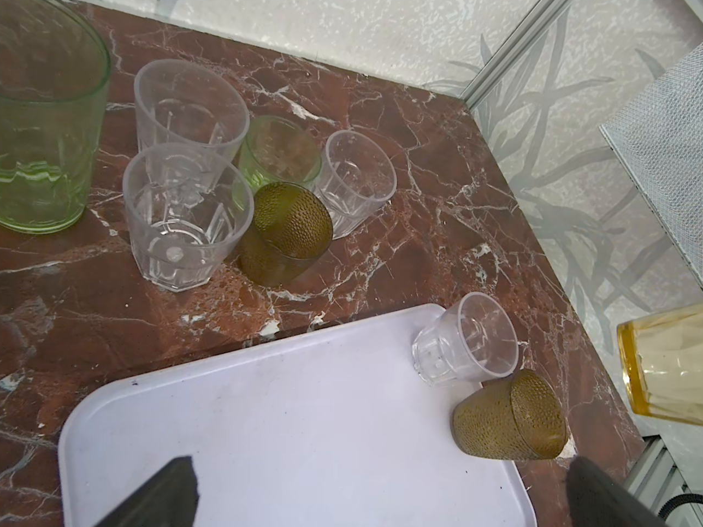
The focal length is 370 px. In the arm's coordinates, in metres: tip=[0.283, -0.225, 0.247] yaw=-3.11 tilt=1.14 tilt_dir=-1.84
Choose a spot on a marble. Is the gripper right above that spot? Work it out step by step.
Marble: at (6, 320)
Where the gripper would land: (197, 517)
Offset right in the picture ≈ -0.147 m
Offset up in the picture ≈ 0.105 m
Picture right, in the arm's axes = (cos(yaw), sin(yaw)) = (cos(-3.11), sin(-3.11)) = (-1.000, -0.032)
Picture up, in the arm's axes = (-sin(yaw), cos(yaw)) = (0.032, -1.000)
Move = offset right * picture right + offset up * picture up = -0.147 * (-1.000, -0.032) + 0.105 * (0.032, -1.000) = (0.150, -0.100) m
Target = tip + move = (0.283, -0.225) + (0.150, -0.100) = (0.433, -0.325) m
Distance to move = sqrt(0.150^2 + (-0.100)^2) = 0.180 m
Lined up (within 0.02 m)? 0.180 >= 0.02, so no
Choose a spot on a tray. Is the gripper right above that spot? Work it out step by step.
Tray: at (348, 505)
Where the gripper would land: (197, 517)
Offset right in the picture ≈ 0.117 m
Offset up in the picture ≈ 0.008 m
Picture right, in the arm's axes = (cos(yaw), sin(yaw)) = (cos(-3.11), sin(-3.11)) = (-1.000, -0.032)
Picture up, in the arm's axes = (-sin(yaw), cos(yaw)) = (0.032, -1.000)
Move = offset right * picture right + offset up * picture up = 0.117 * (-1.000, -0.032) + 0.008 * (0.032, -1.000) = (-0.117, -0.012) m
Target = tip + move = (0.283, -0.225) + (-0.117, -0.012) = (0.166, -0.237) m
Distance to move = sqrt((-0.117)^2 + (-0.012)^2) = 0.118 m
Lined up (within 0.02 m)? 0.118 >= 0.02, so no
